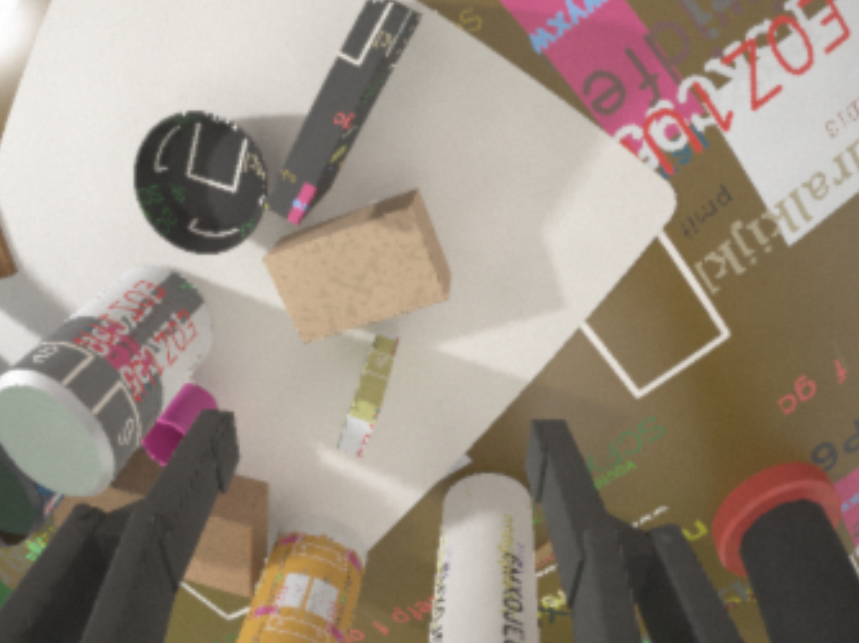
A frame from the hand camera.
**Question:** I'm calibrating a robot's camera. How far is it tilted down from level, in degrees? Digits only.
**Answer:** 63

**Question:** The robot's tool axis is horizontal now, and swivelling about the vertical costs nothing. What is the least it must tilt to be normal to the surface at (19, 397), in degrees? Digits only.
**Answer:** 88

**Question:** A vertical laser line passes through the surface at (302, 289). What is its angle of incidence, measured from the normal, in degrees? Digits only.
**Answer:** 0

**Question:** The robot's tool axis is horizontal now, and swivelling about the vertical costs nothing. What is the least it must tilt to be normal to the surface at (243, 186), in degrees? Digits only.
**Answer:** 90

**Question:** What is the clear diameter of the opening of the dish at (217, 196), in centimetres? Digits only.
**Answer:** 7

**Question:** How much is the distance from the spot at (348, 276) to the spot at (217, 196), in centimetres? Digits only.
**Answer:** 8

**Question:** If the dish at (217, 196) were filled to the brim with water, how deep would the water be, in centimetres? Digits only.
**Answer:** 2

